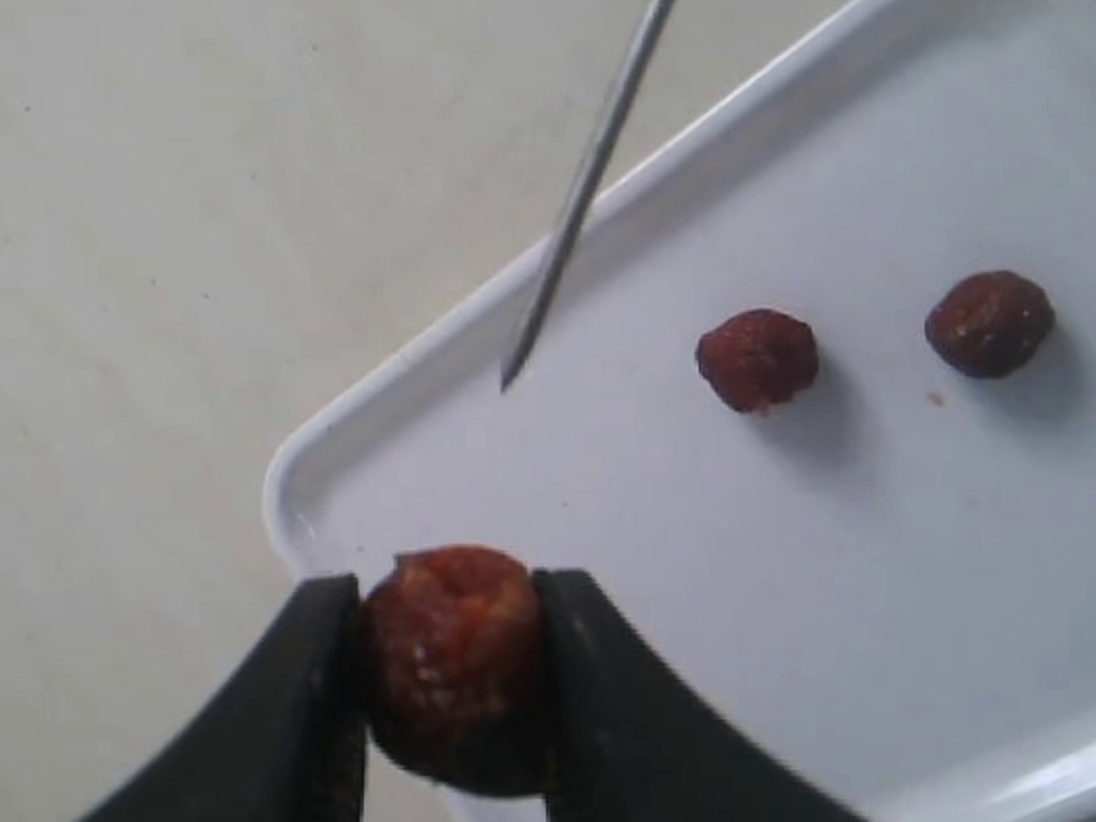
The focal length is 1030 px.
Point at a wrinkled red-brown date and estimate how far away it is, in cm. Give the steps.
Location: (454, 622)
Edges: (446, 549), (460, 787)
Span in the image = sqrt((460 - 446)^2 + (787 - 549)^2) = 238 px
True span ≈ 2.5 cm
Depth = focal length * true span / span in the image = 1030 * 2.5 / 238 = 10.8 cm
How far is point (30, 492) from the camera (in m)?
0.380
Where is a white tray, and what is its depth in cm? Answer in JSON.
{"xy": [862, 567], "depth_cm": 27.2}
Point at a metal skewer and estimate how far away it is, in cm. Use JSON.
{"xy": [626, 86], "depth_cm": 27.4}
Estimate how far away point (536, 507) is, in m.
0.303
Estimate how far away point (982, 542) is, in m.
0.261
